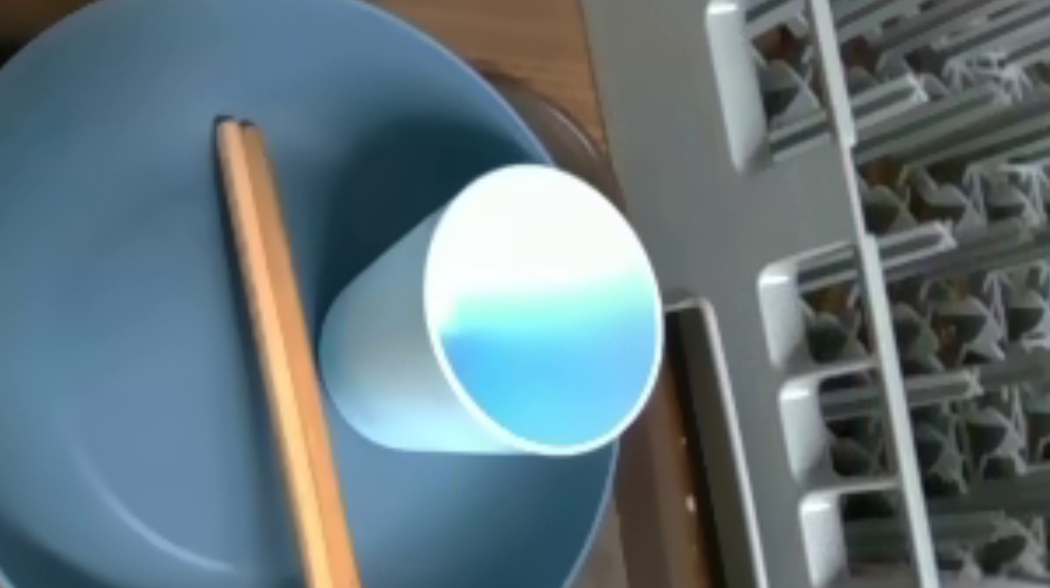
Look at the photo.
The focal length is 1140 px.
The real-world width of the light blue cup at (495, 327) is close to 9.3 centimeters.
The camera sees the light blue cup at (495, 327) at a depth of 34.7 centimeters.
